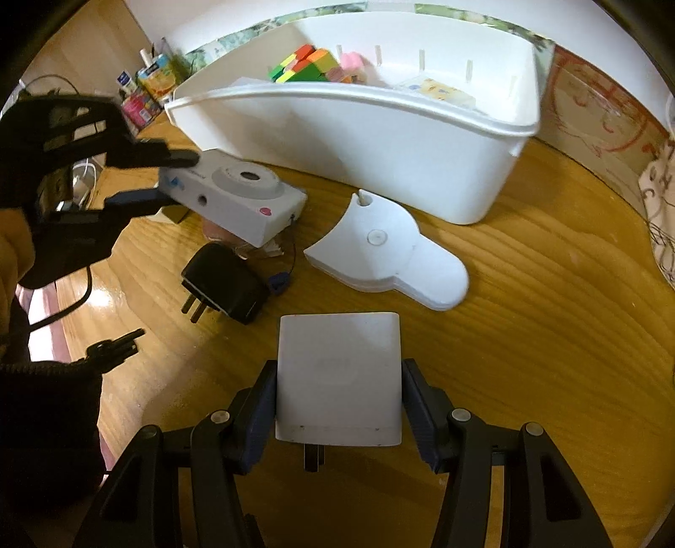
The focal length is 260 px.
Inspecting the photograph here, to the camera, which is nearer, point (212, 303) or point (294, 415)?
point (294, 415)

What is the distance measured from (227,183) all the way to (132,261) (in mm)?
183

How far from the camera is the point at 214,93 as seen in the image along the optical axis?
0.120 m

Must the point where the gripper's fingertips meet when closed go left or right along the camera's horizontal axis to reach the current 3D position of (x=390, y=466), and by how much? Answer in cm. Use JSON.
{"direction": "right", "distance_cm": 2.4}

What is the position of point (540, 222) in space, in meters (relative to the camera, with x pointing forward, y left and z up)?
(0.139, -0.140, 0.054)

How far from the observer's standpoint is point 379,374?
0.096m

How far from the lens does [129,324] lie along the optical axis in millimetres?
179

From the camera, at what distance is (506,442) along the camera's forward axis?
6.2 centimetres

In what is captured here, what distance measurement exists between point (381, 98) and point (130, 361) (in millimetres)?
258

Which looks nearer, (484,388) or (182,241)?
(484,388)

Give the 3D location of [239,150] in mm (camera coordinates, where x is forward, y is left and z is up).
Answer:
(193, 92, 132)

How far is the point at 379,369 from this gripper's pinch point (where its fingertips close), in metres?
0.036

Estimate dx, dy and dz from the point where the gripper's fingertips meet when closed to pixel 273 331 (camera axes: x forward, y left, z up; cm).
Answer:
(2.1, 4.2, 1.7)

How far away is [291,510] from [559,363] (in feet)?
0.592

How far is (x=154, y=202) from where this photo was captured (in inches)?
4.69

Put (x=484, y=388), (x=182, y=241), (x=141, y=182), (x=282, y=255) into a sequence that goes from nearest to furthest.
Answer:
(x=484, y=388) → (x=282, y=255) → (x=182, y=241) → (x=141, y=182)

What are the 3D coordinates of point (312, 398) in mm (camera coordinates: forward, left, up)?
(97, 12, -39)

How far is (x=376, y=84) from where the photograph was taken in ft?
0.719

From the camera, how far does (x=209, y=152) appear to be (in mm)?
138

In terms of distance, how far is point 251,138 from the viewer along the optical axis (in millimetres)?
164

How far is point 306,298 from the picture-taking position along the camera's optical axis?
0.153 m

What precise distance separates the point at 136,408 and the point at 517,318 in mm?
286

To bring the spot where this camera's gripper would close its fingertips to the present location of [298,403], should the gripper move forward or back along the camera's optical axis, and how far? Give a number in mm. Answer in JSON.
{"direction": "back", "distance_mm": 32}

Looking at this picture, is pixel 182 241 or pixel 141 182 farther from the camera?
pixel 141 182

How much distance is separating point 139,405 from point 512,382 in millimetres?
267

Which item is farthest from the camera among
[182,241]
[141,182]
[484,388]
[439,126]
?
[141,182]
